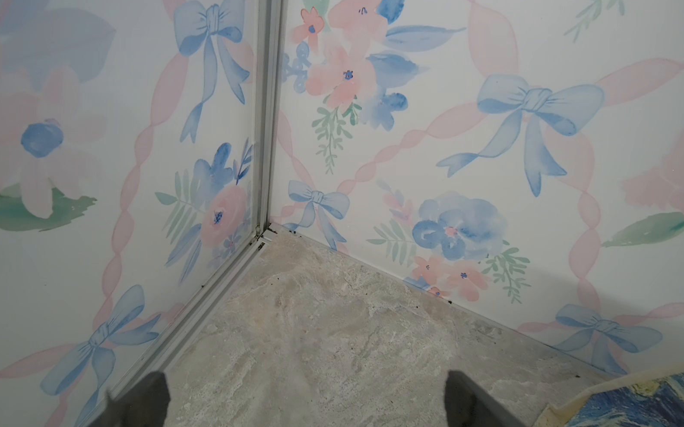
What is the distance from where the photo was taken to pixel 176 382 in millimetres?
387

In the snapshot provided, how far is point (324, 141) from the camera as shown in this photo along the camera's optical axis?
0.561 meters

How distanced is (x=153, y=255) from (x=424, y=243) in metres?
0.485

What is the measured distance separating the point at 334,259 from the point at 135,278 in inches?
14.96

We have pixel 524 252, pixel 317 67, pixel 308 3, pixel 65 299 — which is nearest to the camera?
pixel 65 299

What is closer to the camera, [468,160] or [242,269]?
[468,160]

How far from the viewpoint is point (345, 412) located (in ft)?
1.379

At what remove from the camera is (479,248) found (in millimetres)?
577

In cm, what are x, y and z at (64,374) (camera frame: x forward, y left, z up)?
(30.2, 33.0, -18.0)

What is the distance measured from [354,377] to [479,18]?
514 millimetres

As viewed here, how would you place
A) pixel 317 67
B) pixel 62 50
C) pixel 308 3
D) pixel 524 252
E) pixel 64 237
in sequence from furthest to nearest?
pixel 524 252
pixel 317 67
pixel 308 3
pixel 64 237
pixel 62 50

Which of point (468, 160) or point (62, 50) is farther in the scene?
point (468, 160)

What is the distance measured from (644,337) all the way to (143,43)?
2.814 feet

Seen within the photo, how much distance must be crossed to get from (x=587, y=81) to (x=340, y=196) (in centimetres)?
39.4

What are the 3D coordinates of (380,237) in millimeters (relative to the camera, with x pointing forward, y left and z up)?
(632, -76, -49)

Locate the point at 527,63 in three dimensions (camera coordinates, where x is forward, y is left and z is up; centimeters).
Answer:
(42.4, -24.2, 18.7)

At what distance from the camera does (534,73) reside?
42.7cm

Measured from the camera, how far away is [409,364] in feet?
1.649

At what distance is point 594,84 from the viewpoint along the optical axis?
41.7cm

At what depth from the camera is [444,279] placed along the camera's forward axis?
0.633m

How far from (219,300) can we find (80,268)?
0.246m

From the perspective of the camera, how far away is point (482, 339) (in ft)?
1.903

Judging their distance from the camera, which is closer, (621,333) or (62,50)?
(62,50)
